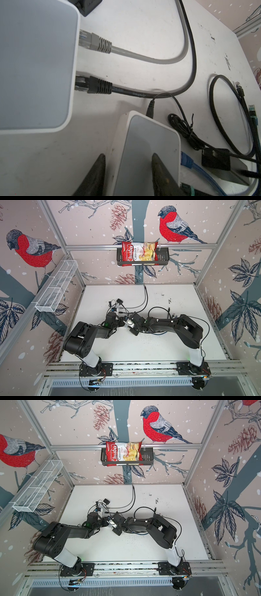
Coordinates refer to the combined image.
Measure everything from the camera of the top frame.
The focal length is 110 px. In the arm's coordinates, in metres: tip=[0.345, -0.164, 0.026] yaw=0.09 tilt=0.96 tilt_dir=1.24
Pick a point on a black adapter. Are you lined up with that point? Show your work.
Black adapter: at (214, 159)
Going straight down, the gripper lands at: (127, 159)
Error right in the picture ≈ 0.132 m
Error up in the picture ≈ -0.008 m
Picture right, in the arm's axes = (cos(yaw), sin(yaw)) = (cos(0.09), sin(0.09)) = (0.996, 0.090)
Picture up, in the arm's axes = (-sin(yaw), cos(yaw)) = (-0.090, 0.996)
Move = error right × picture right + error up × picture up = 0.132 × (0.996, 0.090) + (-0.008) × (-0.090, 0.996) = (0.132, 0.004) m
Goal = tip + move = (0.345, -0.164) + (0.132, 0.004) = (0.477, -0.160) m
Distance to move = √(0.132² + 0.004²) = 0.132 m
Lined up (within 0.02 m)? 0.132 ≥ 0.02, so no
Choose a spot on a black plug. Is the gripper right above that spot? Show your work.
Black plug: at (98, 84)
Going straight down, the gripper lands at: (127, 159)
Error right in the picture ≈ -0.031 m
Error up in the picture ≈ 0.058 m
Picture right, in the arm's axes = (cos(yaw), sin(yaw)) = (cos(0.09), sin(0.09)) = (0.996, 0.090)
Picture up, in the arm's axes = (-sin(yaw), cos(yaw)) = (-0.090, 0.996)
Move = error right × picture right + error up × picture up = -0.031 × (0.996, 0.090) + 0.058 × (-0.090, 0.996) = (-0.036, 0.055) m
Goal = tip + move = (0.345, -0.164) + (-0.036, 0.055) = (0.309, -0.109) m
Distance to move = √((-0.036)² + 0.055²) = 0.066 m
Lined up (within 0.02 m)? 0.066 ≥ 0.02, so no
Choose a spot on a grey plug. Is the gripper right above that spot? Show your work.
Grey plug: at (97, 43)
Going straight down, the gripper lands at: (127, 159)
Error right in the picture ≈ -0.036 m
Error up in the picture ≈ 0.099 m
Picture right, in the arm's axes = (cos(yaw), sin(yaw)) = (cos(0.09), sin(0.09)) = (0.996, 0.090)
Picture up, in the arm's axes = (-sin(yaw), cos(yaw)) = (-0.090, 0.996)
Move = error right × picture right + error up × picture up = -0.036 × (0.996, 0.090) + 0.099 × (-0.090, 0.996) = (-0.045, 0.095) m
Goal = tip + move = (0.345, -0.164) + (-0.045, 0.095) = (0.300, -0.069) m
Distance to move = √((-0.045)² + 0.095²) = 0.105 m
Lined up (within 0.02 m)? 0.105 ≥ 0.02, so no
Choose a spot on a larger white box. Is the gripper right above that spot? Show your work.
Larger white box: at (23, 64)
Going straight down, the gripper lands at: (127, 159)
Error right in the picture ≈ -0.081 m
Error up in the picture ≈ 0.056 m
Picture right, in the arm's axes = (cos(yaw), sin(yaw)) = (cos(0.09), sin(0.09)) = (0.996, 0.090)
Picture up, in the arm's axes = (-sin(yaw), cos(yaw)) = (-0.090, 0.996)
Move = error right × picture right + error up × picture up = -0.081 × (0.996, 0.090) + 0.056 × (-0.090, 0.996) = (-0.086, 0.048) m
Goal = tip + move = (0.345, -0.164) + (-0.086, 0.048) = (0.259, -0.116) m
Distance to move = √((-0.086)² + 0.048²) = 0.098 m
Lined up (within 0.02 m)? 0.098 ≥ 0.02, so no
